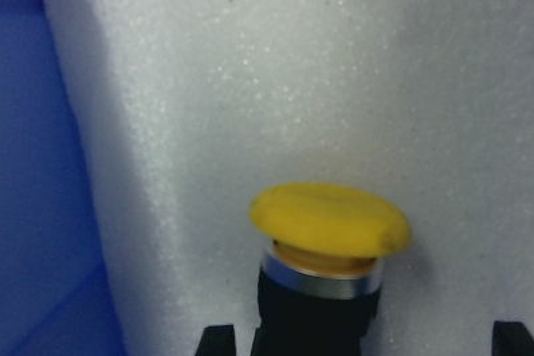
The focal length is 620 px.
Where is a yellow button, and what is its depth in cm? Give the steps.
Pixel: (329, 219)
Opposite edges: (252, 204), (410, 235)
Size in the image = √((410 − 252)² + (235 − 204)²) = 161 px
Actual size ≈ 4.0 cm
Depth = focal length × actual size / size in the image = 620 × 4.0 / 161 = 15.4 cm
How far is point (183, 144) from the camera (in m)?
0.168
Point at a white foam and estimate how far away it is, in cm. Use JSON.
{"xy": [439, 8], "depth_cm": 15.9}
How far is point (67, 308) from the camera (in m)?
0.156
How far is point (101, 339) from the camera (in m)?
0.168
